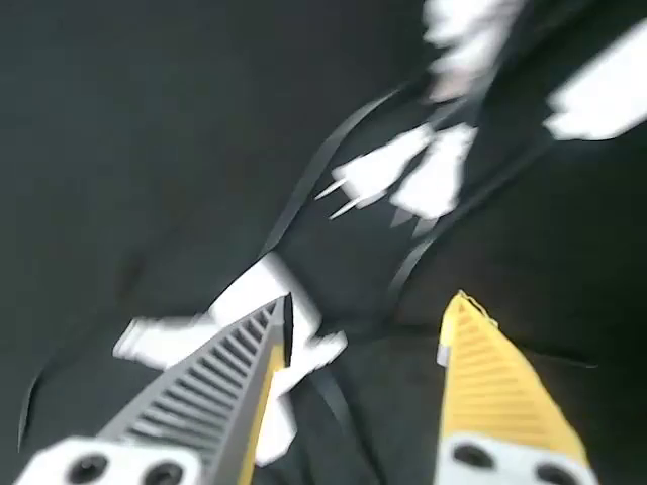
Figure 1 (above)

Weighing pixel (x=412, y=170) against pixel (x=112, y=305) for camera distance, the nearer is pixel (x=412, y=170).
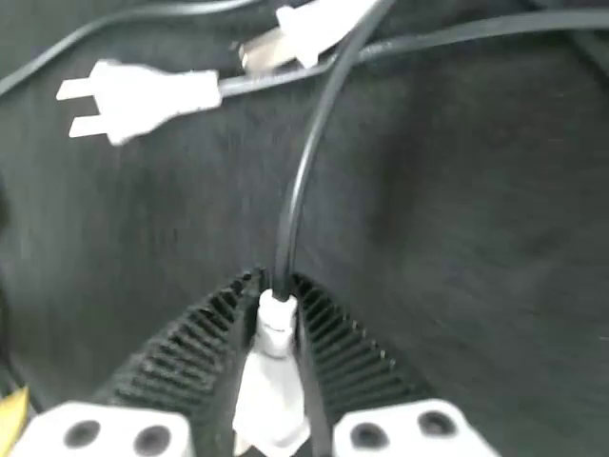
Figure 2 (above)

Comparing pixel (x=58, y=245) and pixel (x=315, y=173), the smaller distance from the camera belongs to pixel (x=315, y=173).
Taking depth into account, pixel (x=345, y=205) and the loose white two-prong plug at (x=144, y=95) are 8 centimetres apart.
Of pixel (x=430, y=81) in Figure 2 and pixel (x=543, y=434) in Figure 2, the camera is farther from pixel (x=543, y=434) in Figure 2.
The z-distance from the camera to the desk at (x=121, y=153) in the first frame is 25 centimetres.
